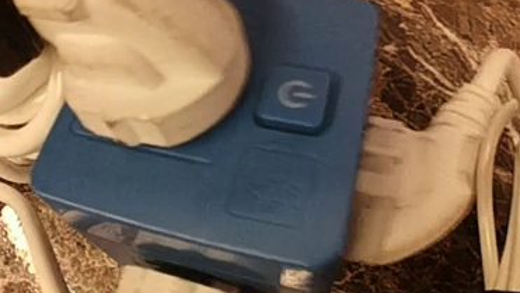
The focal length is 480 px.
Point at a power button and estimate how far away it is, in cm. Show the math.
Location: (295, 103)
Edges: (261, 93), (329, 104)
Size in the image = √((329 - 261)² + (104 - 93)²) = 69 px
Physical size ≈ 1.2 cm
Depth = focal length × physical size / size in the image = 480 × 1.2 / 69 = 8.3 cm
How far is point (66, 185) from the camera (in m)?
0.082
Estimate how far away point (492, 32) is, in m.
0.217
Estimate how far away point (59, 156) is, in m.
0.085
